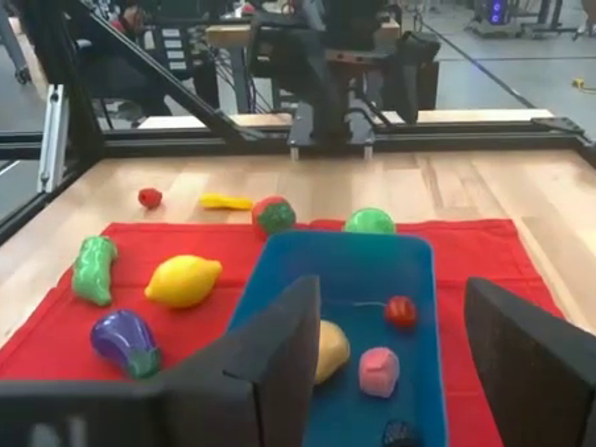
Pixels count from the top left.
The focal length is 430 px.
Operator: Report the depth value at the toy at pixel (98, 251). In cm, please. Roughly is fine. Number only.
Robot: 39
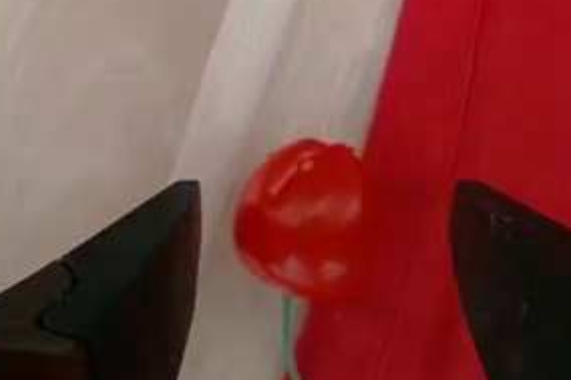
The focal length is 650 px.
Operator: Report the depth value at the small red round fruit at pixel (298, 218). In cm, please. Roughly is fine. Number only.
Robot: 10
